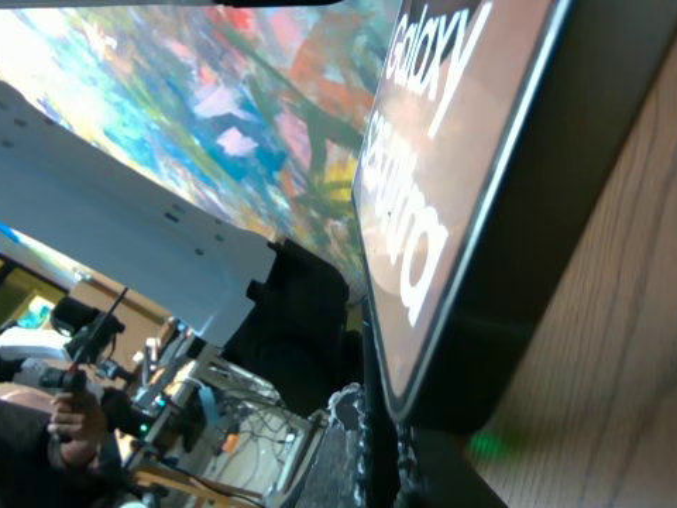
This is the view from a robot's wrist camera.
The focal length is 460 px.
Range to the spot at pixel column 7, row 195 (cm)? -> About 23.9 centimeters
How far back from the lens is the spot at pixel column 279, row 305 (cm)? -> About 28.3 centimeters
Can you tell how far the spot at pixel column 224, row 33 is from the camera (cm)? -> About 97.1 centimeters
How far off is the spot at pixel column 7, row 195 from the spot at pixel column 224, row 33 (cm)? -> About 85.3 centimeters
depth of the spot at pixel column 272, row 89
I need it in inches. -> About 41.0 inches
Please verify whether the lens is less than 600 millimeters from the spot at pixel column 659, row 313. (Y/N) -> Y
